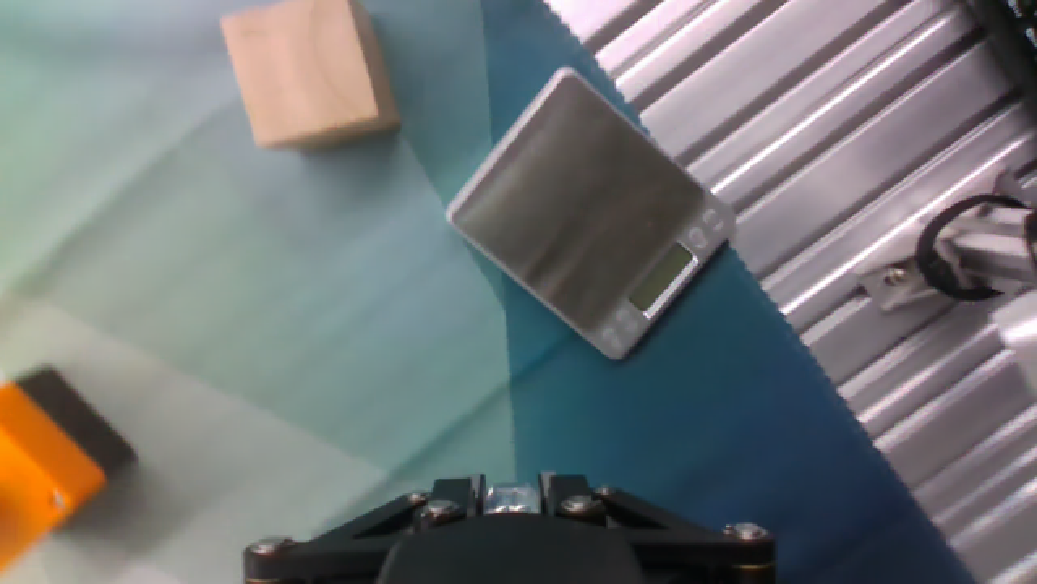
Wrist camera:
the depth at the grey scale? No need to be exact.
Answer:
39 cm.
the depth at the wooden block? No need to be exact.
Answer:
34 cm.
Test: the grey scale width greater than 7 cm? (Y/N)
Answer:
Y.
